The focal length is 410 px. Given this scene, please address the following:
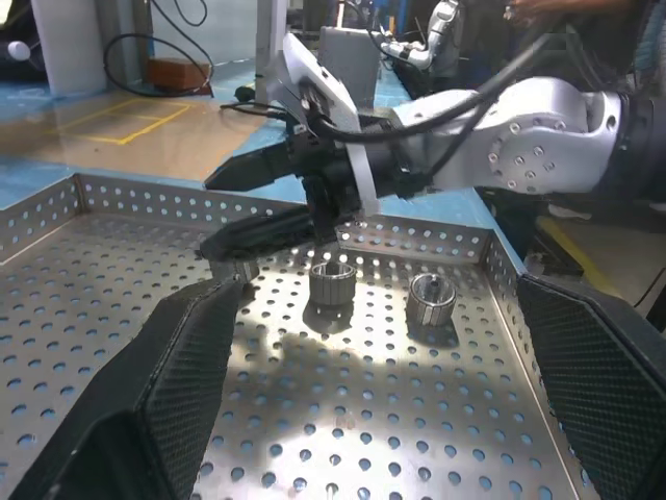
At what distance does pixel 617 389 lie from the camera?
0.217 ft

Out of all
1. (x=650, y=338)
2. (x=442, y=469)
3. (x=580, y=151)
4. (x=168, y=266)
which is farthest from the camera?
(x=168, y=266)

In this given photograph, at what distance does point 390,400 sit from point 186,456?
7.20 inches

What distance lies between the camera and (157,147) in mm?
601

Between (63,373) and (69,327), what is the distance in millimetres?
43

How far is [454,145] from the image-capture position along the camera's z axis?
0.233m

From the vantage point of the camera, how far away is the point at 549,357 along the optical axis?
88mm

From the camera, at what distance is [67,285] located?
30.1 cm

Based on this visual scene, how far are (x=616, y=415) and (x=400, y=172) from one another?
0.202 m

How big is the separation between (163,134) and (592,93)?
0.603 m

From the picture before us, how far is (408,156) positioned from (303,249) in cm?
15.4

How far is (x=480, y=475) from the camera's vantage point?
0.641 ft

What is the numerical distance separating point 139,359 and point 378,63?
0.839 meters

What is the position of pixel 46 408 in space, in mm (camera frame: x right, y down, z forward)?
(-146, 79, 209)

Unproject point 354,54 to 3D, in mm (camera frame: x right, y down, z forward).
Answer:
(46, -392, 788)

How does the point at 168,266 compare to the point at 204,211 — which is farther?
the point at 204,211

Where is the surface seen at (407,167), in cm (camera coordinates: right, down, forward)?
(4.7, -5.5, 25.2)

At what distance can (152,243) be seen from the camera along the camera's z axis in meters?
0.363

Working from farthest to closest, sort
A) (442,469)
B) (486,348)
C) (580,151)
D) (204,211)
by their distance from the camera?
(204,211) > (486,348) > (580,151) > (442,469)

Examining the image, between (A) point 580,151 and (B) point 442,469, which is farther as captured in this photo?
(A) point 580,151

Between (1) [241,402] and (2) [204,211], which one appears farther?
(2) [204,211]

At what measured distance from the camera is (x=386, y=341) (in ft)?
0.910

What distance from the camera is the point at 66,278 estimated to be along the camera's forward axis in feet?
1.004
